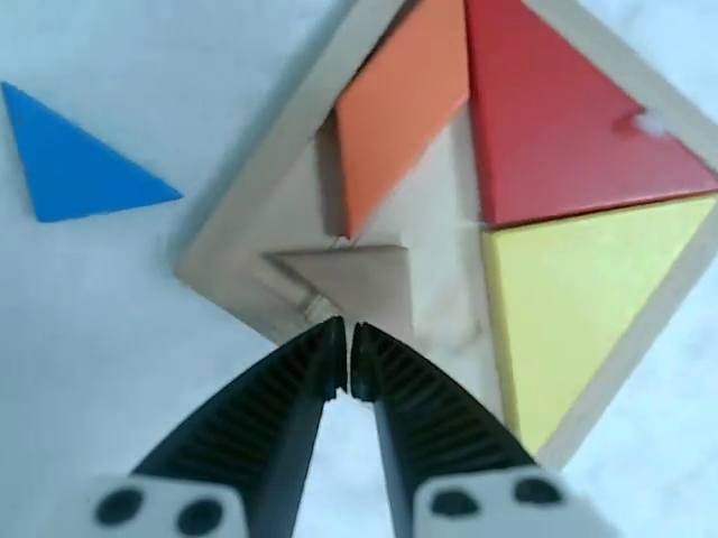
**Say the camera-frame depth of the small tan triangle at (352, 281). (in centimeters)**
13.5 centimeters.

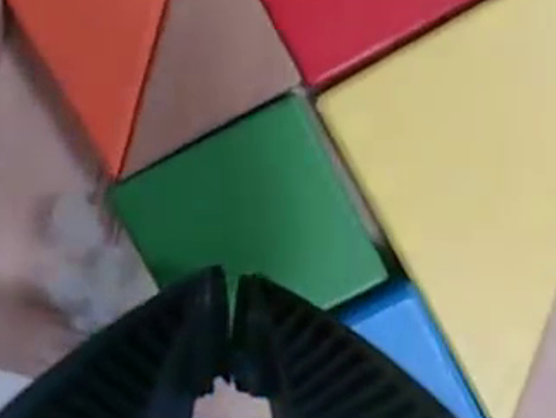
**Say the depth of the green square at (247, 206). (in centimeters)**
12.5 centimeters.

